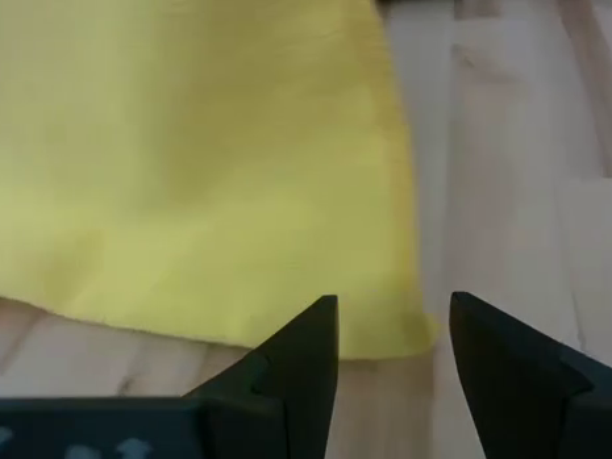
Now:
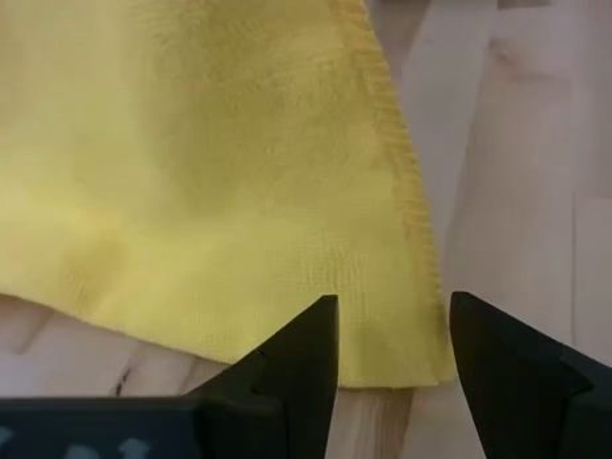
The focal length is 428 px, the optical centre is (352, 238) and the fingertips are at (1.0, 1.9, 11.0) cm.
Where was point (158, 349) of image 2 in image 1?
[141, 336]
